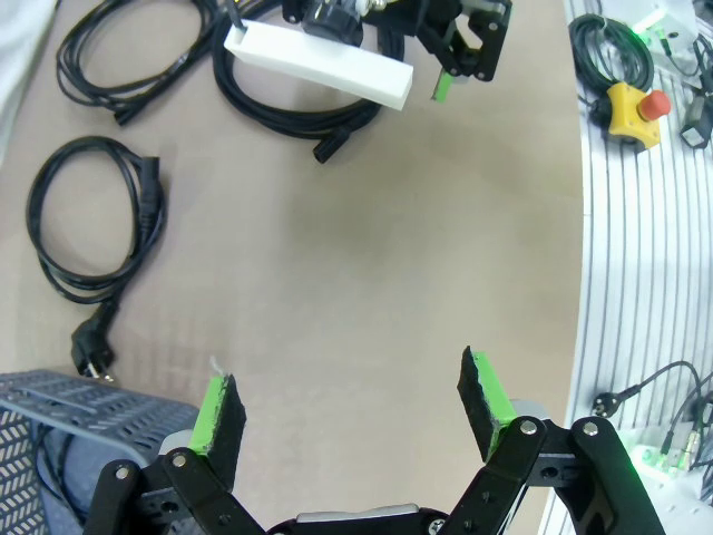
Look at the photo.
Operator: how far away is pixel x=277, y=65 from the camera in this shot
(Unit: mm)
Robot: Its depth is about 144 millimeters.
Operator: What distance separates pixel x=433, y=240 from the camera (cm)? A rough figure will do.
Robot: It's about 32 centimeters away.
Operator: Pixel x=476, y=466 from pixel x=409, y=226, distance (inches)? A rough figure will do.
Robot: Close to 8 inches.
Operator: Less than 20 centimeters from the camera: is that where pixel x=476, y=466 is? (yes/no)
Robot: no
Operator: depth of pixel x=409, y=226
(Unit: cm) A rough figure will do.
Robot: Roughly 32 centimeters from the viewpoint.
